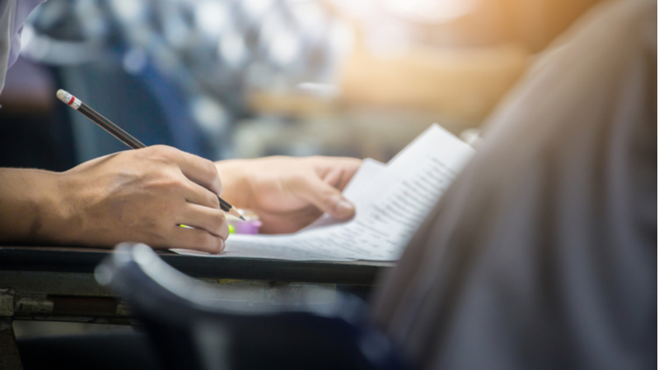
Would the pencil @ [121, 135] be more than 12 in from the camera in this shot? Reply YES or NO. YES
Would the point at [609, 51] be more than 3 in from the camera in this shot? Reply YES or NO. YES
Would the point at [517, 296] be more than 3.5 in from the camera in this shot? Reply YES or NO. YES
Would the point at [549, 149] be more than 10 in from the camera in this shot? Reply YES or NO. NO
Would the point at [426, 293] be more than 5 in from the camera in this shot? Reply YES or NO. YES
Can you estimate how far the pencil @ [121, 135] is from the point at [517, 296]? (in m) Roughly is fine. 0.31 m
